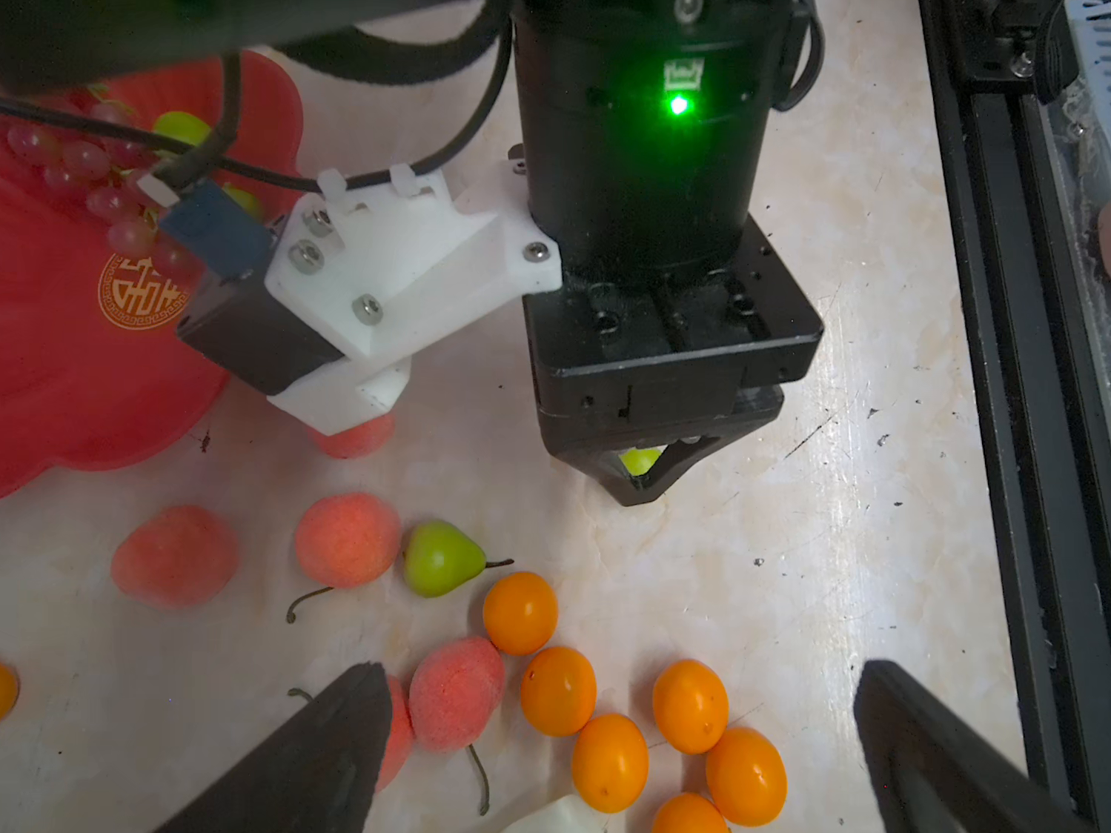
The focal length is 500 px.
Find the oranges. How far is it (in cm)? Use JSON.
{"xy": [690, 727], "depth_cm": 20.2}
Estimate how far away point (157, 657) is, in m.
0.238
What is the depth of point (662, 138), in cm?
9.5
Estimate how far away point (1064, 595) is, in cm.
23.8
